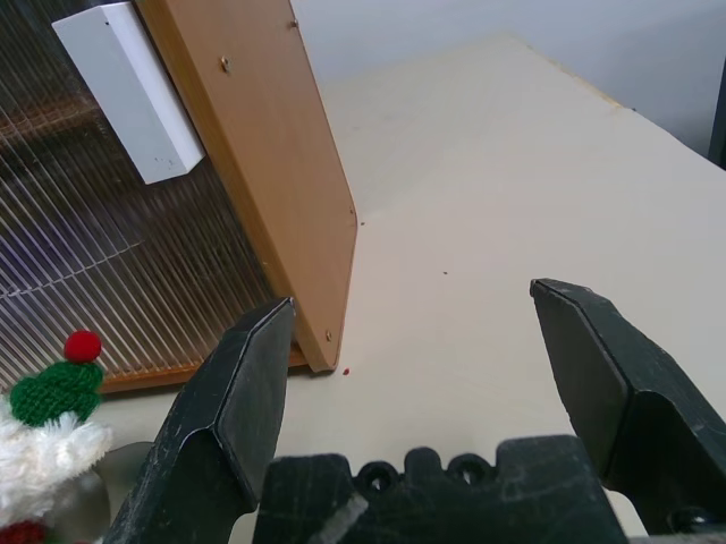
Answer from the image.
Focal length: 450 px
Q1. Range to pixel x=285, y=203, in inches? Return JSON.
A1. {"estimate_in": 8.3}

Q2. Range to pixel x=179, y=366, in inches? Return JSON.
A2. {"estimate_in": 9.8}

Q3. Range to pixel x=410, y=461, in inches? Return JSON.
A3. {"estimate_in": 2.5}

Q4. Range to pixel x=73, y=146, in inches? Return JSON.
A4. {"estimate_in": 6.9}

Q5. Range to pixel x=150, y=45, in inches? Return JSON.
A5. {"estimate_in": 5.7}

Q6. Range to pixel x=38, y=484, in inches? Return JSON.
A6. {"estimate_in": 6.1}

